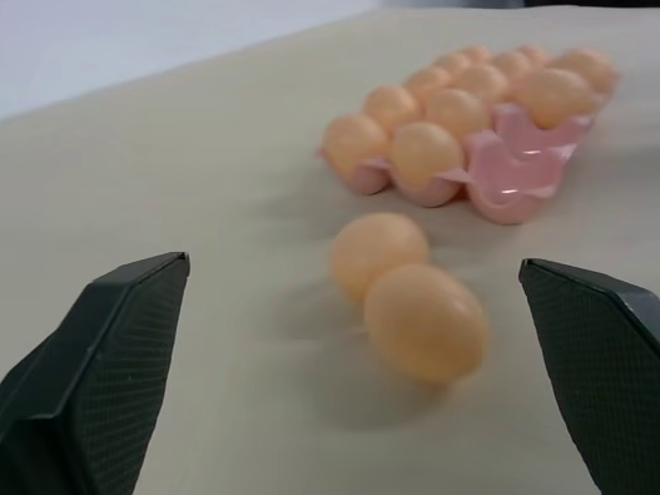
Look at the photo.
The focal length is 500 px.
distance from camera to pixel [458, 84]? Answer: 32.4 centimetres
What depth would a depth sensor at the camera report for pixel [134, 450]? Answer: 7.3 centimetres
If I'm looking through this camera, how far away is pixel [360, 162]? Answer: 28.1 centimetres
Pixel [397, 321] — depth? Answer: 15.8 centimetres
